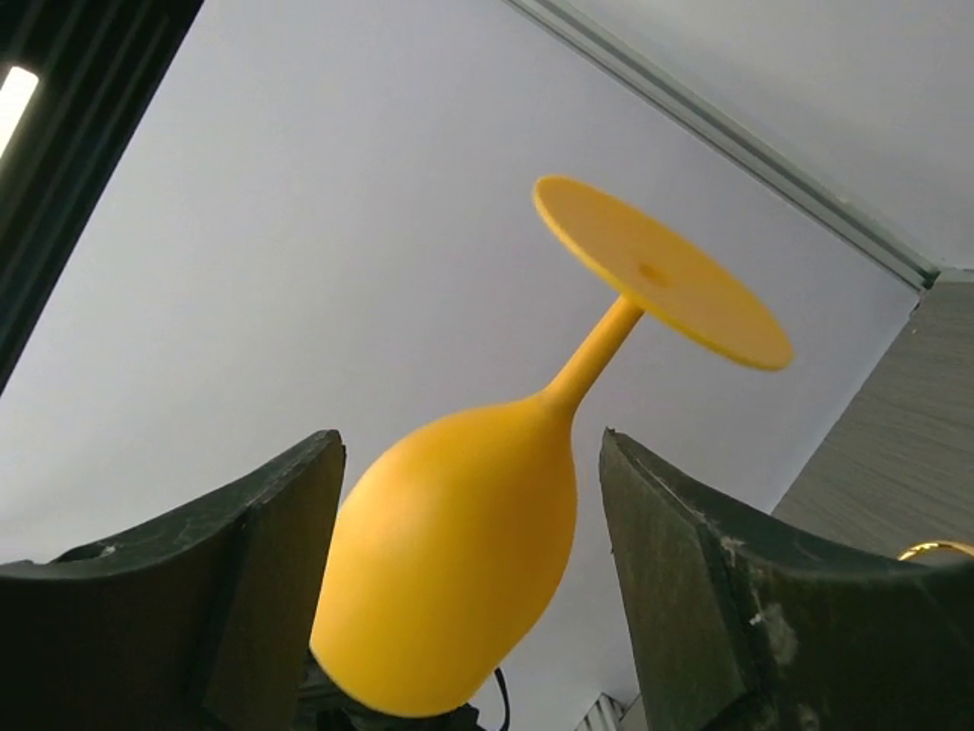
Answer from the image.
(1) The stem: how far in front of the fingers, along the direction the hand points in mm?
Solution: Around 24 millimetres forward.
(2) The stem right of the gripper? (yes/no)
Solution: yes
